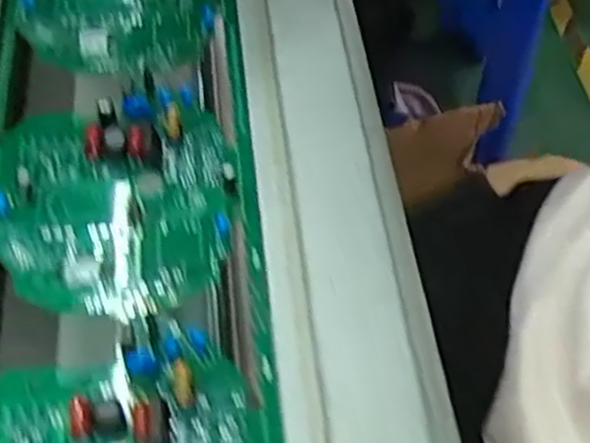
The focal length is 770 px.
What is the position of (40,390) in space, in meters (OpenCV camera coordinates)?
(-0.074, 0.049, 0.222)

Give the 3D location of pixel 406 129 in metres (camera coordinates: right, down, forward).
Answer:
(0.131, -0.109, 0.911)

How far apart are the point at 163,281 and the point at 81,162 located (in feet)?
0.188

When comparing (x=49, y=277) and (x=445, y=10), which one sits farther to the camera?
(x=445, y=10)

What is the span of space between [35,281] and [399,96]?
1.075 meters

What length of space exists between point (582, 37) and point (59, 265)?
139.7 centimetres

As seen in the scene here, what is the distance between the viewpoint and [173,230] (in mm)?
260

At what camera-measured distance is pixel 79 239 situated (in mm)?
253

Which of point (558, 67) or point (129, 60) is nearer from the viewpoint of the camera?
point (129, 60)

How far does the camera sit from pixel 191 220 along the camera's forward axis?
26.2 cm

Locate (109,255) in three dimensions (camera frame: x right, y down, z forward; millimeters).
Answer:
(-61, 11, 252)

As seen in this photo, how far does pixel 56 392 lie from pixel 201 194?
8.4cm

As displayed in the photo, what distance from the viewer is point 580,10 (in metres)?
1.464

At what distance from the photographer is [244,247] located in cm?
26.0

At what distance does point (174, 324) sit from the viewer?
0.238 meters

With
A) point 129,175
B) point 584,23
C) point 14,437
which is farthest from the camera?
point 584,23

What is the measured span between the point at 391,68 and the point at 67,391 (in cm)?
119.4

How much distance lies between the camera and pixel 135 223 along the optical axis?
260 mm

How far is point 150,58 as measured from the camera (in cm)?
30.5

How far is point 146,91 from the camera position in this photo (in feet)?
0.954

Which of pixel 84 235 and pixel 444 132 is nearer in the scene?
pixel 84 235

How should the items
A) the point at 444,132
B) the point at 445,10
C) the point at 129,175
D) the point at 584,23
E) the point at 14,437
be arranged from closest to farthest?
1. the point at 14,437
2. the point at 129,175
3. the point at 444,132
4. the point at 445,10
5. the point at 584,23

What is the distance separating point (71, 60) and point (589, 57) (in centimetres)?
130.5
